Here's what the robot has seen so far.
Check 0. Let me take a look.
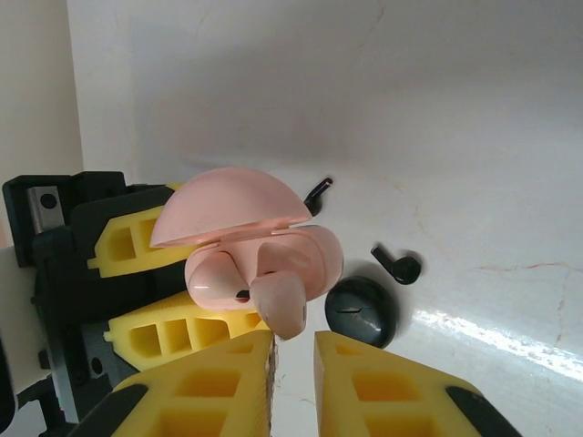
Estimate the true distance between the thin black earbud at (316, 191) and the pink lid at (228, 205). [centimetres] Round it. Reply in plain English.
About 16 cm apart.
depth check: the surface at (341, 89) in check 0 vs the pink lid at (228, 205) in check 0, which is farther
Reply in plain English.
The farther one is the surface at (341, 89) in check 0.
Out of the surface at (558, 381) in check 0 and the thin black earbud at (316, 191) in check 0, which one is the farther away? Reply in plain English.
The thin black earbud at (316, 191) in check 0, I'd say.
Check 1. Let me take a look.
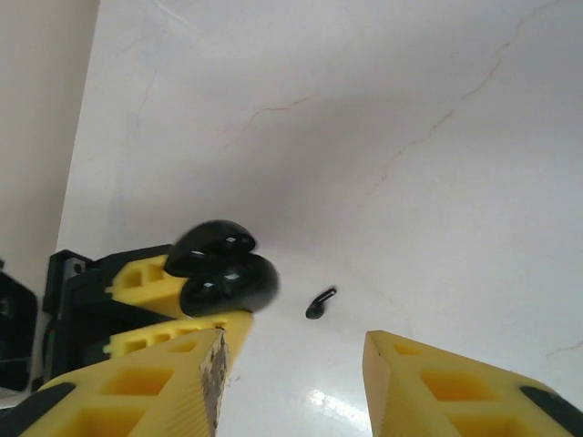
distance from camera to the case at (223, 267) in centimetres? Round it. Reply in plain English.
Somewhere near 16 cm.
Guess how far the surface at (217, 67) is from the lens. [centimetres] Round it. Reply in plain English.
Estimated at 42 cm.
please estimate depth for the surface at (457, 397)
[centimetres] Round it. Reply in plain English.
Around 7 cm.
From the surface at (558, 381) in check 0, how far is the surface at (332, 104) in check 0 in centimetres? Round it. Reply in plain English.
approx 19 cm
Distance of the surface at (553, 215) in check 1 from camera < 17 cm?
no
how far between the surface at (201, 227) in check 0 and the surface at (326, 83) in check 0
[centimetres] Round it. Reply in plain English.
About 17 cm.
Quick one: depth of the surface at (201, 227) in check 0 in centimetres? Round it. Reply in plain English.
About 9 cm.
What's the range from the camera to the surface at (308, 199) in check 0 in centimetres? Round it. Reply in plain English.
Around 25 cm.
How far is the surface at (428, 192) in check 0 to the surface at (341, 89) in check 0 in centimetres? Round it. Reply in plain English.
8 cm or so.
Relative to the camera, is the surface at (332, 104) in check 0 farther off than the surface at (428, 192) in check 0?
yes
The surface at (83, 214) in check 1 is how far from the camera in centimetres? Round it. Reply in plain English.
Maybe 56 cm.
